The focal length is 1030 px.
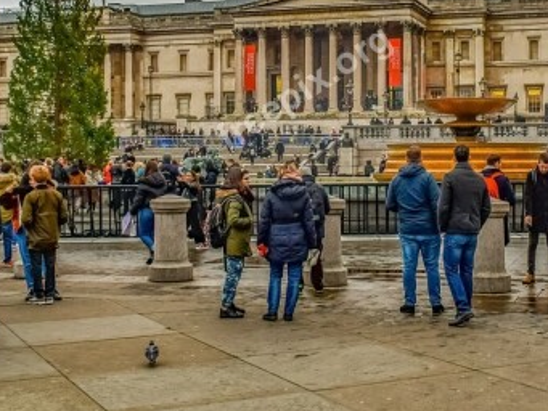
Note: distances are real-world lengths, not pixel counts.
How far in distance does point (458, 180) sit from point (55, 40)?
3653 centimetres

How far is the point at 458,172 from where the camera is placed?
474 inches

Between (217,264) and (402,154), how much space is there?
23.4 metres

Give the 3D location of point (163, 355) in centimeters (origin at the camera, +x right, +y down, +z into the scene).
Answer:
(-107, 146, 1019)

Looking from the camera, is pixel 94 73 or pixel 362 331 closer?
pixel 362 331

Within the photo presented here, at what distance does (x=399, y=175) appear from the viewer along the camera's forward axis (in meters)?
12.5

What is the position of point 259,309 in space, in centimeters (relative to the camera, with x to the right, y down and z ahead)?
(-18, 131, 1314)

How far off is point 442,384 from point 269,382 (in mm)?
1478

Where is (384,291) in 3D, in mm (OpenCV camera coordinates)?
(1579, 1220, 14615)

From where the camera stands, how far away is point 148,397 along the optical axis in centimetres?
850

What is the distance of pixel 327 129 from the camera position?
7671cm

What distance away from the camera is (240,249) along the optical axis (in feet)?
40.5

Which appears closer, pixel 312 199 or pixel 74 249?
pixel 312 199

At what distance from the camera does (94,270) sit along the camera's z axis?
17.8 meters

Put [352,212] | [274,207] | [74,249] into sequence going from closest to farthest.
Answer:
1. [274,207]
2. [74,249]
3. [352,212]

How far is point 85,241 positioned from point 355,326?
40.7 ft

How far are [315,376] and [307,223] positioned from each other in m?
3.28

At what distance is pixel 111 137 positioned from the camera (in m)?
45.1

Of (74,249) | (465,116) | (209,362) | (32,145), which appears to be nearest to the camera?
(209,362)

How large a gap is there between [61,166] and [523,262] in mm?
17314

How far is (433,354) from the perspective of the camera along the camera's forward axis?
9987 mm

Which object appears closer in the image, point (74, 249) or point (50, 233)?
point (50, 233)

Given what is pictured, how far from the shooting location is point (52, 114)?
4590 cm
